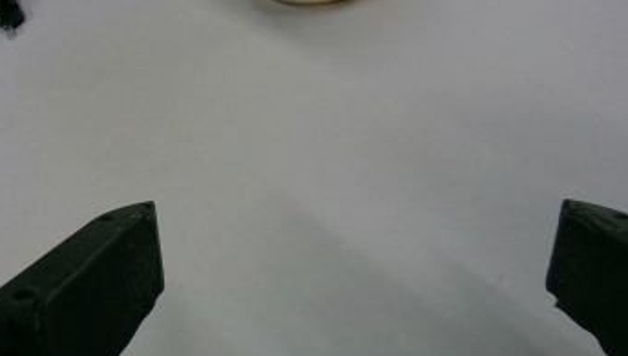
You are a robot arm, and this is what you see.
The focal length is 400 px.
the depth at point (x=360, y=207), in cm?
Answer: about 14.6 centimetres
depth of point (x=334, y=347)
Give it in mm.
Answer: about 120 millimetres
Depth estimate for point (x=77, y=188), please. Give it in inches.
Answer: about 6.8 inches
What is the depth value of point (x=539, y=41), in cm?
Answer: about 17.9 centimetres
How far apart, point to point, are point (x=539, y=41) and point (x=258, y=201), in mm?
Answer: about 145 millimetres
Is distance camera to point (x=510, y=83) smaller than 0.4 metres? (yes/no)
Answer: yes
